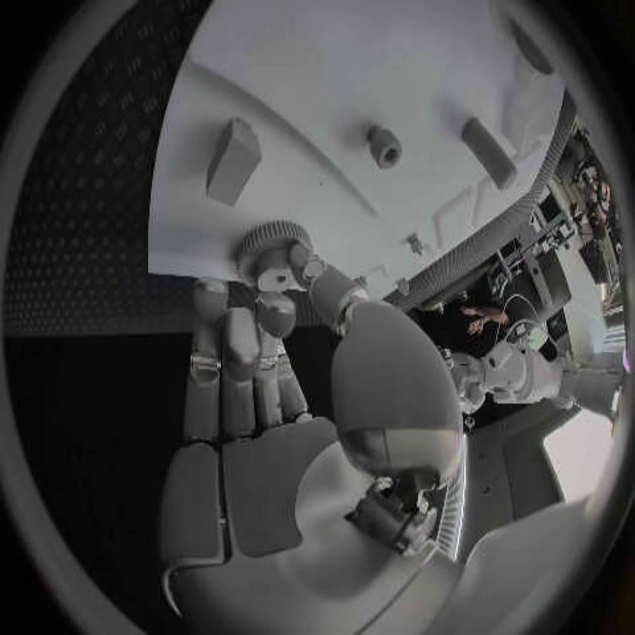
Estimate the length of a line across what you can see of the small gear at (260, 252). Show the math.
True span ≈ 5.3 cm
Opposite edges: (237, 267), (303, 227)
Span in pixels = √((303 - 237)² + (267 - 227)²) = 77 px
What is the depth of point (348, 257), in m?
0.186
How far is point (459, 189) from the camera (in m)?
0.123
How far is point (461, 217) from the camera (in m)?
0.167
